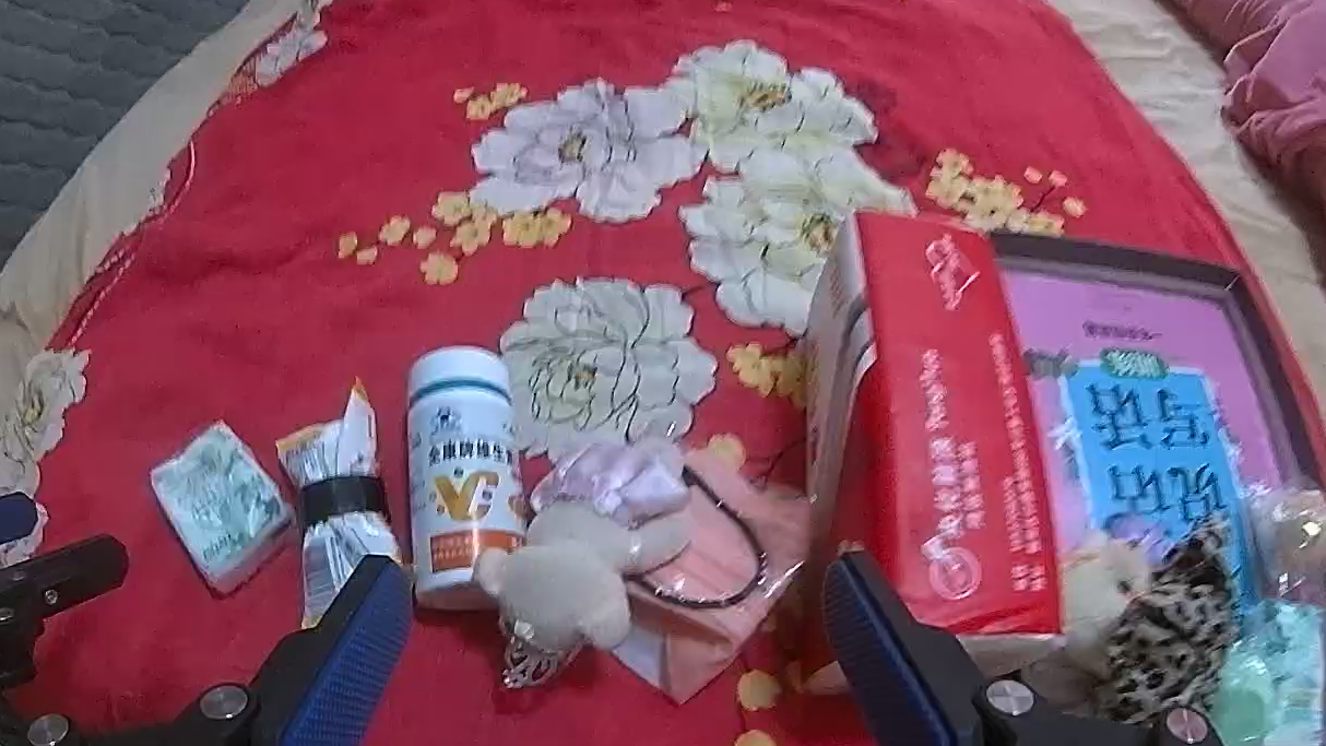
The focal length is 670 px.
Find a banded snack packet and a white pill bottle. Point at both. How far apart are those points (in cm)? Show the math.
Banded snack packet: pixel (332, 495), depth ≈ 27.5 cm
White pill bottle: pixel (457, 485), depth ≈ 26.0 cm
Offset in the image plane ≈ 6.3 cm
Depth offset = 27.5 − 26.0 = 1.5 cm
Total distance = √(offset in the image plane² + depth offset²) = √(6.3² + 1.5²) = 6.5 cm
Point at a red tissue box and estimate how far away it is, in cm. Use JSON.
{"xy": [947, 427], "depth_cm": 20.5}
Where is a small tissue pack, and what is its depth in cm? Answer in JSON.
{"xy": [217, 499], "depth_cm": 28.2}
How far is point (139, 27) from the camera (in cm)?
60.7
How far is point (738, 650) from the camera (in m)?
0.228
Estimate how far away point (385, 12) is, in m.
0.589
